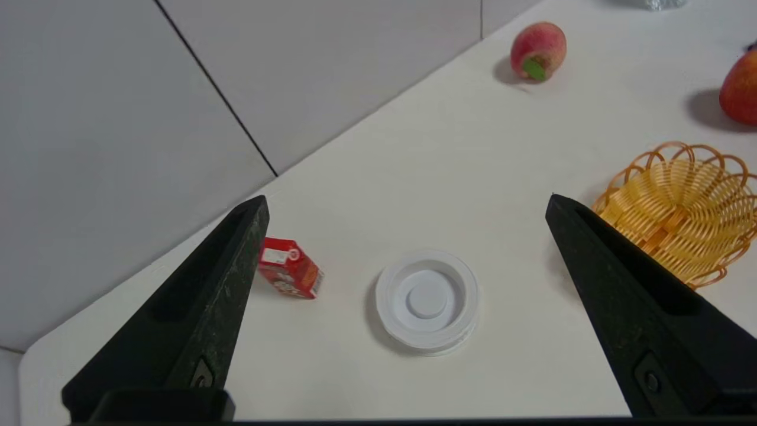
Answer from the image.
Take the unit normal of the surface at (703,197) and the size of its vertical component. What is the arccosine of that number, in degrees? 18
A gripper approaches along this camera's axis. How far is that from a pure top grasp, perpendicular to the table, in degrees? 36
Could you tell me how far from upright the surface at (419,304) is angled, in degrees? 80
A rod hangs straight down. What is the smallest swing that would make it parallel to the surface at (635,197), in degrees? 51
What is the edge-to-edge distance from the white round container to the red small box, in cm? 6.8
